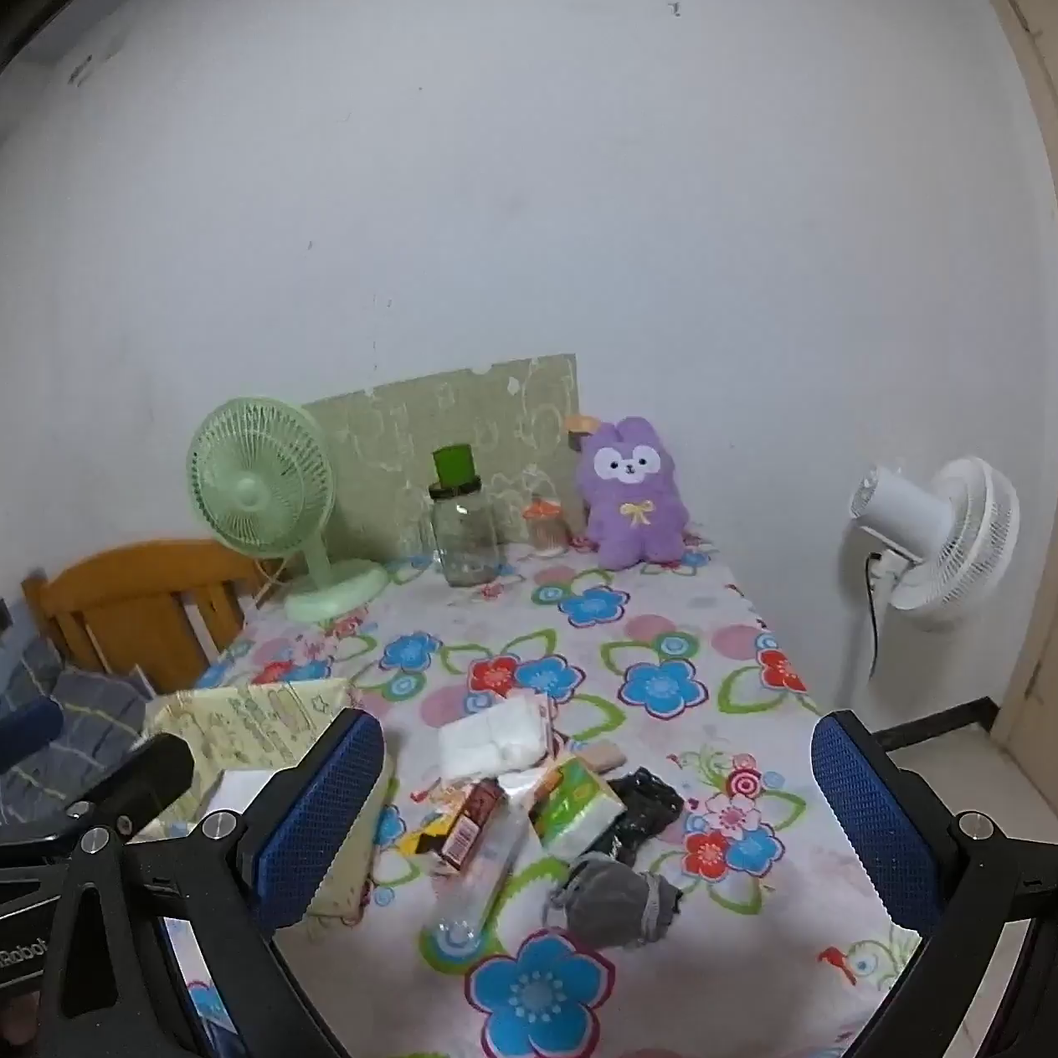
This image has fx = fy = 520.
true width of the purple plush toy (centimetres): 12
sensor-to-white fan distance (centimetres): 62
